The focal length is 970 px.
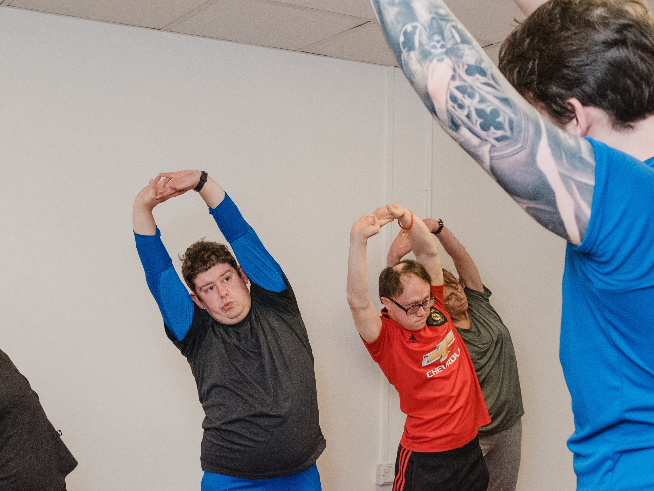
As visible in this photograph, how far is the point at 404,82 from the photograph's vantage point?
16.0 ft

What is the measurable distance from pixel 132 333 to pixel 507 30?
1.97m

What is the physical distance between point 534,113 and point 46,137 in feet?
10.7

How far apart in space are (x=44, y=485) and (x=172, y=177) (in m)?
1.07

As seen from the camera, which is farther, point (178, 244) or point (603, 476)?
point (178, 244)

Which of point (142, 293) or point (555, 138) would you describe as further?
point (142, 293)

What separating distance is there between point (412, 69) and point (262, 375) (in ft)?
7.75

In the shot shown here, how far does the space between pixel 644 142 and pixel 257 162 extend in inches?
130

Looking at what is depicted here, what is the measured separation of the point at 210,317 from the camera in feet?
10.8

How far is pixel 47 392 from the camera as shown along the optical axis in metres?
3.81

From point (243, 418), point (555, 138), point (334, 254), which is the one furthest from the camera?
point (334, 254)

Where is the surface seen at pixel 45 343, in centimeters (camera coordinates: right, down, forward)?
(-109, 38, 382)

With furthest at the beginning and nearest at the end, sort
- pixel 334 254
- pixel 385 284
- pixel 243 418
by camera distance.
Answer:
1. pixel 334 254
2. pixel 385 284
3. pixel 243 418

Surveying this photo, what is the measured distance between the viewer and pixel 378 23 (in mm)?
1080

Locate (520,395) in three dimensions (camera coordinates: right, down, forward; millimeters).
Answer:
(915, 708, 4496)

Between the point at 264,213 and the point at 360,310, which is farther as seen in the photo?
the point at 264,213

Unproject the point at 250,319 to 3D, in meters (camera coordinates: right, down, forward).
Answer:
(-0.26, 0.25, 3.29)

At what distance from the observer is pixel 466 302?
4347mm

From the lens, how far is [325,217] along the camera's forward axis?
4429 mm

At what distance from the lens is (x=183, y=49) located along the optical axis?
4.18m

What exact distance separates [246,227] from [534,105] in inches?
92.7

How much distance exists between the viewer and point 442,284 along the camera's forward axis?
13.2 ft

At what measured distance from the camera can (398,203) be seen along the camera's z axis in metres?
4.65
